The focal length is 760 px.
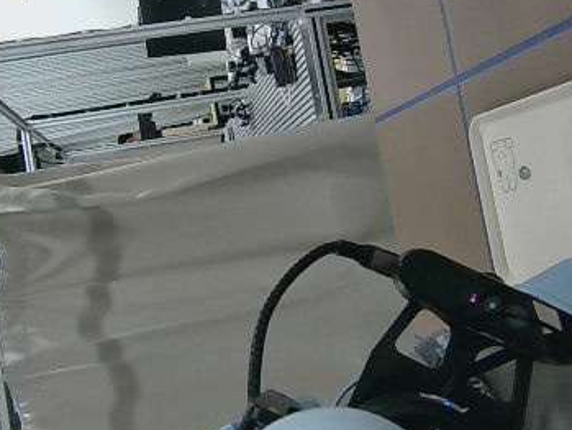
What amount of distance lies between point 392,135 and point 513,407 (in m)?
0.936

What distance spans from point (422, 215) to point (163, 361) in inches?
37.42

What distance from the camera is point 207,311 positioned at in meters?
1.942

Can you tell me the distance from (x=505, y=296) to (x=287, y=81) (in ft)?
6.111

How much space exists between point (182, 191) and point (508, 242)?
1.120 metres

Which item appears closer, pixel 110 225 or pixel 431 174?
pixel 431 174

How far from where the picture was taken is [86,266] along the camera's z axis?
75.11 inches

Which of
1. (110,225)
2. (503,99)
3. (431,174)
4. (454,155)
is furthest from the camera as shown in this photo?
(110,225)

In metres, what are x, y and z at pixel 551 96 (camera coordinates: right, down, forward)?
(0.267, -0.120, 0.762)

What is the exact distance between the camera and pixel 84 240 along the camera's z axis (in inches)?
74.82

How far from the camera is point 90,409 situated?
6.296 feet

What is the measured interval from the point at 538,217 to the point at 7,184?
1.409 m

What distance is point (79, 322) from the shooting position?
190.7 centimetres

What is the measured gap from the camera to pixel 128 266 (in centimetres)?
191.9

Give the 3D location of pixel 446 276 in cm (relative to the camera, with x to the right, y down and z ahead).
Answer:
(8.4, 3.2, 40.2)

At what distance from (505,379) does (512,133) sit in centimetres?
50.9

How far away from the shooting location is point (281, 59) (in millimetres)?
2223

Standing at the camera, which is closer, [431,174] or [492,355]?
[492,355]

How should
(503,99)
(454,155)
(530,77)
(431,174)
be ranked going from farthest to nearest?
(431,174), (454,155), (503,99), (530,77)

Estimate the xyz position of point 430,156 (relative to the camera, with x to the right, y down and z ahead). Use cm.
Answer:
(22.0, -8.9, 115.5)

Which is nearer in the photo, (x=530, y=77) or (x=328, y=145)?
(x=530, y=77)

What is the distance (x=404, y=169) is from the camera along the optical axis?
4.230 feet

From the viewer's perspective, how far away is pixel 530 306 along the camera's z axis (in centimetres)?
40.1
